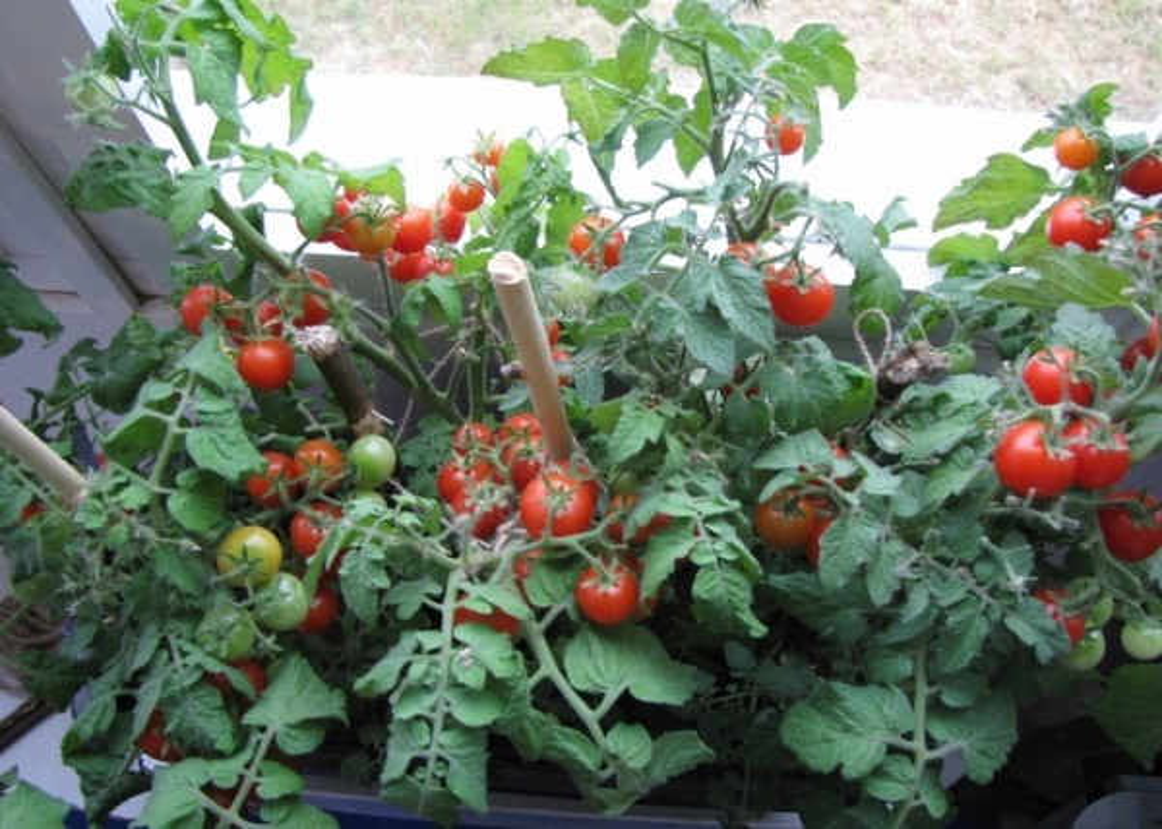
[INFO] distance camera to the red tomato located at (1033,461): 59.1 cm.
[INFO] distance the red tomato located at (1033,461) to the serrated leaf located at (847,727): 12.9 cm.
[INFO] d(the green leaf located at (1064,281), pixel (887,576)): 12.9 cm.
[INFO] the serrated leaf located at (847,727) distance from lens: 64.0 cm.
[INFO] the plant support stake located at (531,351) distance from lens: 61.2 cm.
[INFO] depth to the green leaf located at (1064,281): 61.4 cm.
